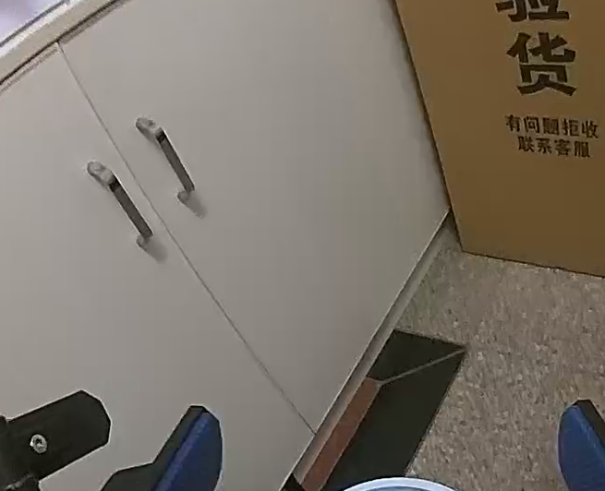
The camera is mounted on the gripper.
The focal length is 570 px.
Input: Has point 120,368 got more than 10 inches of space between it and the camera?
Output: yes
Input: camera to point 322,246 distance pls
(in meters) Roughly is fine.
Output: I'd say 0.80 meters.
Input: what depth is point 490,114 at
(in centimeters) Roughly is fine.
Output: 85 centimeters, roughly.
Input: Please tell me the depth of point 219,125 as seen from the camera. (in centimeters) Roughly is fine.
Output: About 62 centimeters.
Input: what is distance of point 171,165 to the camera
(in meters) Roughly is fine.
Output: I'd say 0.58 meters.
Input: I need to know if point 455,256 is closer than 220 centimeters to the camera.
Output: yes
